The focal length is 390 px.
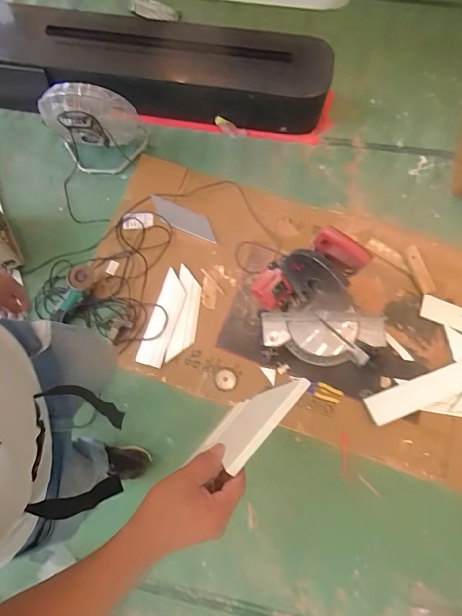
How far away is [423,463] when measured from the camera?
1403mm

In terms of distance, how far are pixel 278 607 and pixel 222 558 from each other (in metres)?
0.217

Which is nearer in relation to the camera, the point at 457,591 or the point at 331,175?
the point at 457,591

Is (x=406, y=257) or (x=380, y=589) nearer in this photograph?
(x=380, y=589)

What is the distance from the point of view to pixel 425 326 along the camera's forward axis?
1575 millimetres

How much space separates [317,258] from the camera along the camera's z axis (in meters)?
1.219

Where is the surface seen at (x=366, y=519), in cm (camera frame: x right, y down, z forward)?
(44.3, 69.4, 132.8)

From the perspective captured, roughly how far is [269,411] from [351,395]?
108.8 centimetres

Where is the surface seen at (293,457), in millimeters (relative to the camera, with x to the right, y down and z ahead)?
(218, 529, 1410)

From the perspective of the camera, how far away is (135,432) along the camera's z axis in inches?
54.95

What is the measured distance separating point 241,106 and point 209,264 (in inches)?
28.59

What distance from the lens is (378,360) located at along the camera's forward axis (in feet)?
4.836

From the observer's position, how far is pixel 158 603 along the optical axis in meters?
1.230

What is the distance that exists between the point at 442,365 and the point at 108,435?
125.4 centimetres

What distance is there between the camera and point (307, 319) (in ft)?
4.857

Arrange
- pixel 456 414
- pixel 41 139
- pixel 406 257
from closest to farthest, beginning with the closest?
1. pixel 456 414
2. pixel 406 257
3. pixel 41 139

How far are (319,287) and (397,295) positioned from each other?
45.2 centimetres

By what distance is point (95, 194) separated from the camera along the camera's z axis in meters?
1.749

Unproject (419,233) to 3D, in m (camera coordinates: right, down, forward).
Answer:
(0.782, -0.313, 1.714)

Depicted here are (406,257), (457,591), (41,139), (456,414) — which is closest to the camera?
(457,591)

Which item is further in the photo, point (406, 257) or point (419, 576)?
point (406, 257)

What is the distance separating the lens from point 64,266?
160.2 centimetres

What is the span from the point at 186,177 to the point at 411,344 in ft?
3.801
